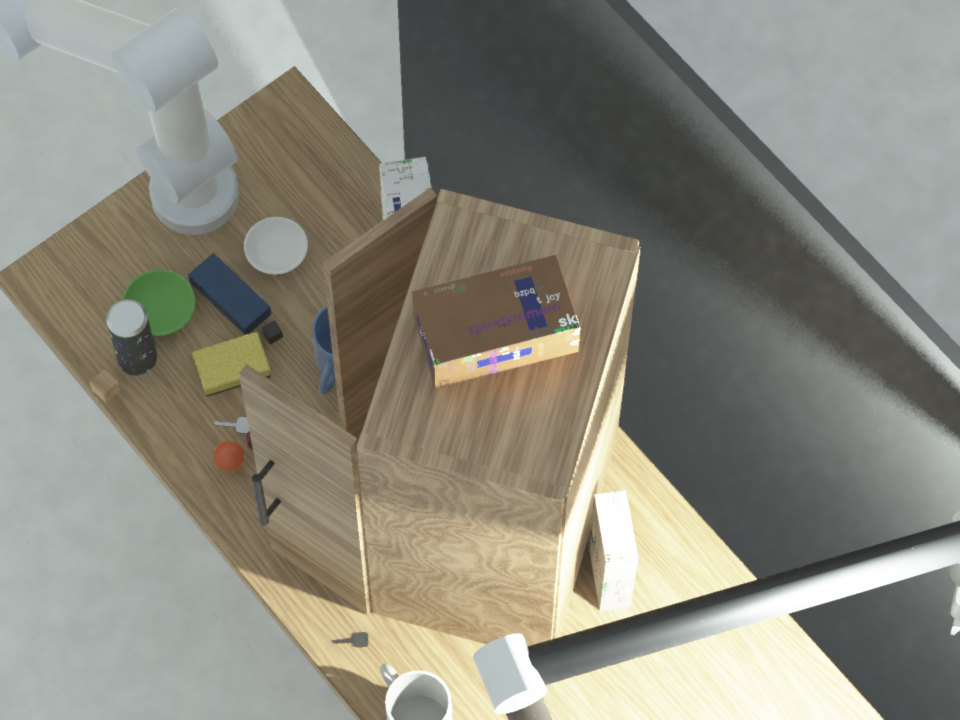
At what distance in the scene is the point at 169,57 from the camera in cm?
357.3

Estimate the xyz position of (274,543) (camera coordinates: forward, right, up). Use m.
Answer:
(3.711, -0.263, -0.235)

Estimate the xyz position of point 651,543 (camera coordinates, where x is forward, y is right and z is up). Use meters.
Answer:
(3.749, 0.222, -0.238)

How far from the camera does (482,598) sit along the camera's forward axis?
11.585ft

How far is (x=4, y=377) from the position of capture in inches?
186.39

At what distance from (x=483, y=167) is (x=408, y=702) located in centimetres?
94.2

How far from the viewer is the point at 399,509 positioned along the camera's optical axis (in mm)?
3326

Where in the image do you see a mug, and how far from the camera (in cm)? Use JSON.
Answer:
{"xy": [415, 696], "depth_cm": 366.1}

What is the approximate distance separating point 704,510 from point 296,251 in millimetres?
858

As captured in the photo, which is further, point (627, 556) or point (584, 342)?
point (627, 556)

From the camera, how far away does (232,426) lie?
380.9 cm

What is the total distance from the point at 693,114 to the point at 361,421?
1.977 feet

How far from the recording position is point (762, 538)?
425.7 centimetres

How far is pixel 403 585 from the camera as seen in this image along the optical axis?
3572mm

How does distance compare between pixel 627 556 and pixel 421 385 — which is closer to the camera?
pixel 421 385

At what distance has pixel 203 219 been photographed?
3.894 m

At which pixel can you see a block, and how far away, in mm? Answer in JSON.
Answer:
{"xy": [105, 385], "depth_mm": 3806}

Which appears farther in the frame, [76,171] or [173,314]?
[76,171]

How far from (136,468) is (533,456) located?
1619 mm
